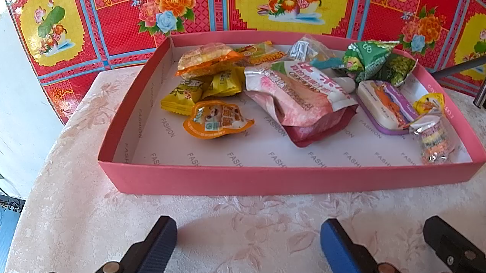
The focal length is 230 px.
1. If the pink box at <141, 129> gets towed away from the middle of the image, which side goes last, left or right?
right
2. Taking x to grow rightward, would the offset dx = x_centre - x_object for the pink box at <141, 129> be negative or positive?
positive
